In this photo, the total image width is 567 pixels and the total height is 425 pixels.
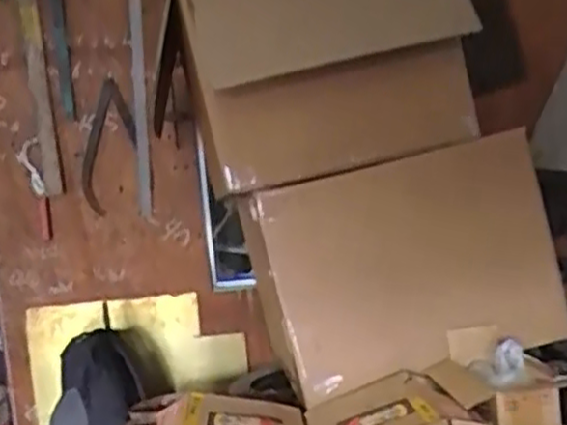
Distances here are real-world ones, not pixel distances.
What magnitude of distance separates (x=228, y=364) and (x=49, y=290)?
50.9cm

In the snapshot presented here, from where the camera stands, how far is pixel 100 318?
6.311ft

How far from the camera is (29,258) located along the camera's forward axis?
1919 mm

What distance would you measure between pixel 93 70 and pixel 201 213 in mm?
446

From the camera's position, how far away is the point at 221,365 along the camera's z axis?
1988mm

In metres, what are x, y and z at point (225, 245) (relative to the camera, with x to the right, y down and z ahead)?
(-0.209, 0.120, 2.651)

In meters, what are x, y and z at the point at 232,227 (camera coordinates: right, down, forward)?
(-0.179, 0.052, 2.577)

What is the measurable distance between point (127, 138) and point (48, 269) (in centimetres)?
41.1

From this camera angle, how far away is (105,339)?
5.894 feet

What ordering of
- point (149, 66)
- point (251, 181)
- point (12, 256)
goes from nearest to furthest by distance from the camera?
point (251, 181) < point (149, 66) < point (12, 256)

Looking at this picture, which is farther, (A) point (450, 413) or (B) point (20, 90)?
(B) point (20, 90)

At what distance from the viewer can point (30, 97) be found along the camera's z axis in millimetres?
1789

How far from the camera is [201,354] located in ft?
6.596

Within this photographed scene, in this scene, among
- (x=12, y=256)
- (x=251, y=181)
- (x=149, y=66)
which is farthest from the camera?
(x=12, y=256)

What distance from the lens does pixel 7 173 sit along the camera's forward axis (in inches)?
72.62

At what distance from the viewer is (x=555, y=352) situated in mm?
1492

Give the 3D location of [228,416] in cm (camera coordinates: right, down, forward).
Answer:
(-8.8, 32.8, 118.4)

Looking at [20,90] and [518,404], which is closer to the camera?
[518,404]

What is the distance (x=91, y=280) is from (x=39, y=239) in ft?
0.557

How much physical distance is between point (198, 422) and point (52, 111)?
97.1 cm

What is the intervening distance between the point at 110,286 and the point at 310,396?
79.2 centimetres

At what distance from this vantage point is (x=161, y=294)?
193.4 centimetres

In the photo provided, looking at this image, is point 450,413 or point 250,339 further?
point 250,339
